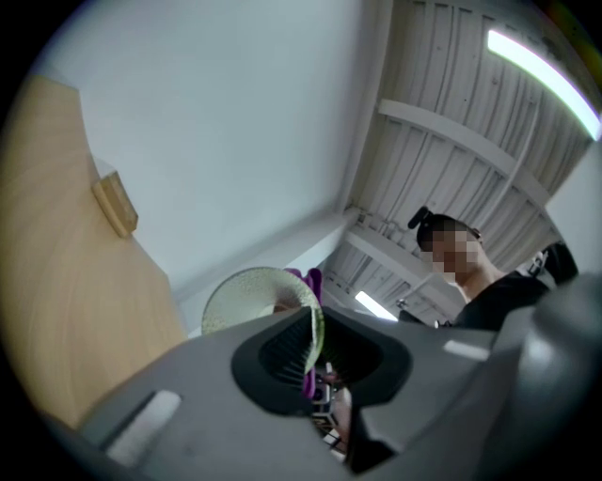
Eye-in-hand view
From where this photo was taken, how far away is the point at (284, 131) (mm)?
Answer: 649
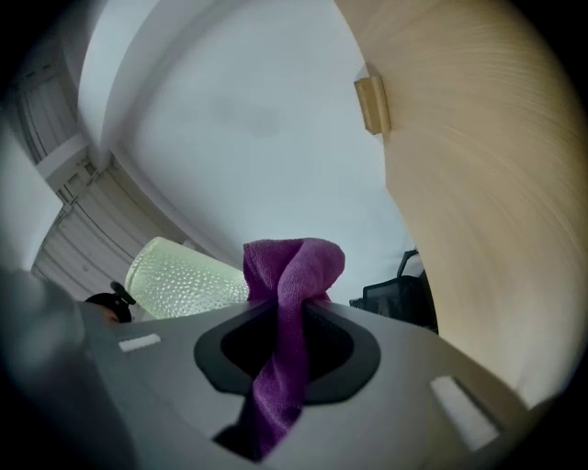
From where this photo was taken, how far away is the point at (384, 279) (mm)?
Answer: 1494
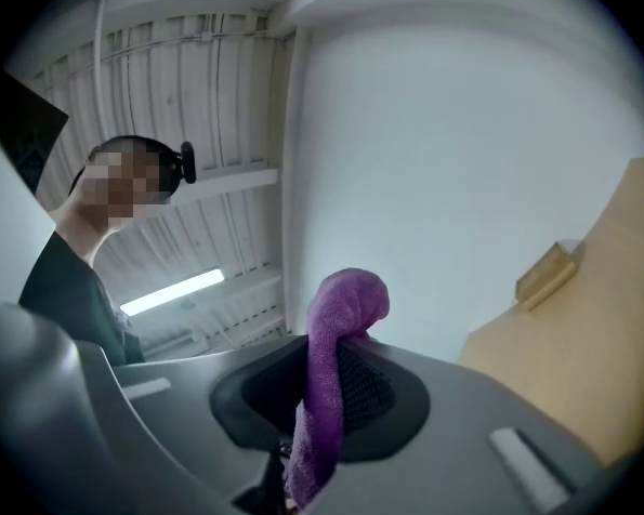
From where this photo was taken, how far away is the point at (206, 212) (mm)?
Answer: 1372
